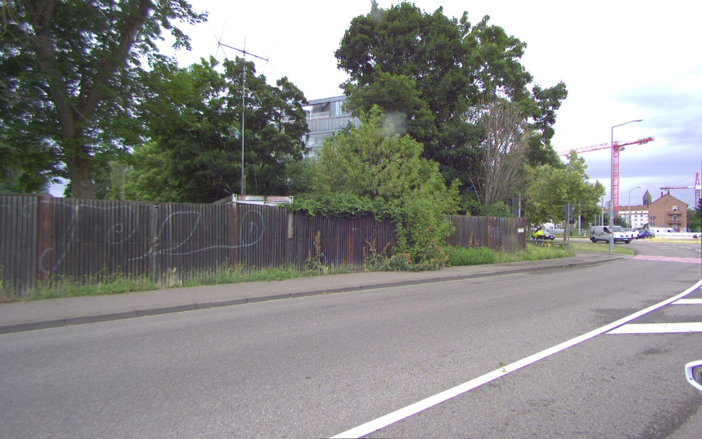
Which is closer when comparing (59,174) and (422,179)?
(422,179)

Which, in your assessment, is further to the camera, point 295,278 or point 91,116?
point 91,116

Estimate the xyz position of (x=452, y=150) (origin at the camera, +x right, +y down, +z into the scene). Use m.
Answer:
(5.19, -3.62, 18.89)

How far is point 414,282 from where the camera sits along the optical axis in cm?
998

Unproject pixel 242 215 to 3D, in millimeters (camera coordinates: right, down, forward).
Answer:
(-3099, -189, 10075)

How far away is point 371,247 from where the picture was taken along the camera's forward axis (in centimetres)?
1271

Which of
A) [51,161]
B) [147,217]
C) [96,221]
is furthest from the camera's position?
[51,161]

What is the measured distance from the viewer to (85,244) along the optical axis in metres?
7.97

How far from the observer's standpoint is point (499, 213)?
705 inches

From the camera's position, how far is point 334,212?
11616 mm

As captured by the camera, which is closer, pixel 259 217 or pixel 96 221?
pixel 96 221

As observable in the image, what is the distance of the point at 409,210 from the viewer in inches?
555

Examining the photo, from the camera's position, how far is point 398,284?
982 cm

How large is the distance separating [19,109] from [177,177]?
1453 cm

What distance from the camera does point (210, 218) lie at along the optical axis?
9.54 metres

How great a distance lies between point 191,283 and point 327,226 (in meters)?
4.47

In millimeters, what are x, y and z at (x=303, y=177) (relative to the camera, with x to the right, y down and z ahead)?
(-4344, -3725, 31013)

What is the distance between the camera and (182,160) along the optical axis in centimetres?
2562

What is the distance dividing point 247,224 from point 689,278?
13.4 meters

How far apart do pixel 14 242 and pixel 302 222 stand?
6.56m

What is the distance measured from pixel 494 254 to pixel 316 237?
9.22 m

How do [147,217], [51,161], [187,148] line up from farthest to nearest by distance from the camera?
[187,148] > [51,161] > [147,217]

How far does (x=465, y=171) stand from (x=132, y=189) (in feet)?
121
